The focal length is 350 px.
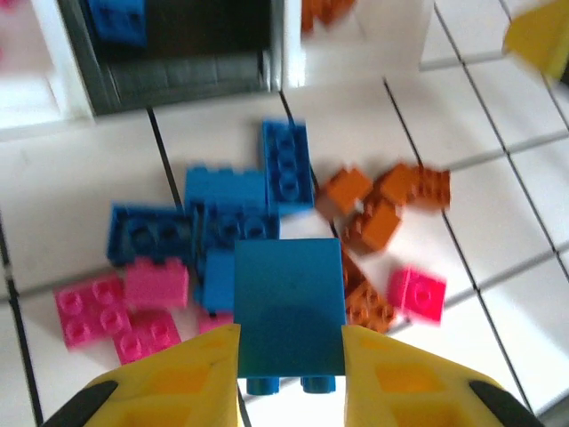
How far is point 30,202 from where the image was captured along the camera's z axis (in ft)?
0.683

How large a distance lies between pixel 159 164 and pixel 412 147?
205 millimetres

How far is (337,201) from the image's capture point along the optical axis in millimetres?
229

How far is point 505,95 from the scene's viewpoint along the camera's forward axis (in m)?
0.350

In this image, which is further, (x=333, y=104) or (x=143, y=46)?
(x=333, y=104)

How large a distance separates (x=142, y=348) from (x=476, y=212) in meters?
0.275

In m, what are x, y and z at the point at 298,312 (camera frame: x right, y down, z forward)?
(0.004, 0.025, 0.091)

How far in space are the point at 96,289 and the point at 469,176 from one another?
0.982 ft

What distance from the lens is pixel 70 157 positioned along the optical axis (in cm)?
22.1

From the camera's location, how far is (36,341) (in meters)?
0.191

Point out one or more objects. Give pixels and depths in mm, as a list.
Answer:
- blue lego (289,303): 91 mm

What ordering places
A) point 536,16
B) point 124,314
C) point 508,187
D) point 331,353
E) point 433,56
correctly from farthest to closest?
point 433,56 → point 508,187 → point 124,314 → point 536,16 → point 331,353

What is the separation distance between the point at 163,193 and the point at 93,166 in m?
0.046

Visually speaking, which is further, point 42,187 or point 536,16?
point 42,187

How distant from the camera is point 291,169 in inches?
9.45

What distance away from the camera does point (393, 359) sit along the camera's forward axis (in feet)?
0.236

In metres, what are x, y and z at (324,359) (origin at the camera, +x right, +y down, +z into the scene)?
(0.010, 0.036, 0.088)

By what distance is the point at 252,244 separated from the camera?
0.308ft
